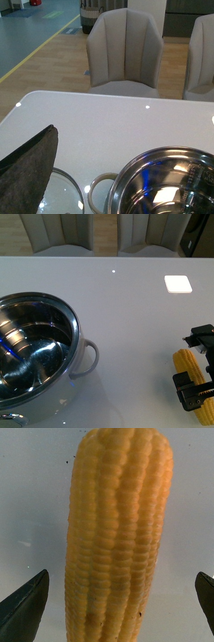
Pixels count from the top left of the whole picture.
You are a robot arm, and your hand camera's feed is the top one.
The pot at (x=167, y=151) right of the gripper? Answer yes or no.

yes

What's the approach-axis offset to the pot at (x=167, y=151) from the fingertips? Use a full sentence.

The approach-axis offset between the TCP and the pot at (x=167, y=151) is 0.196 m.

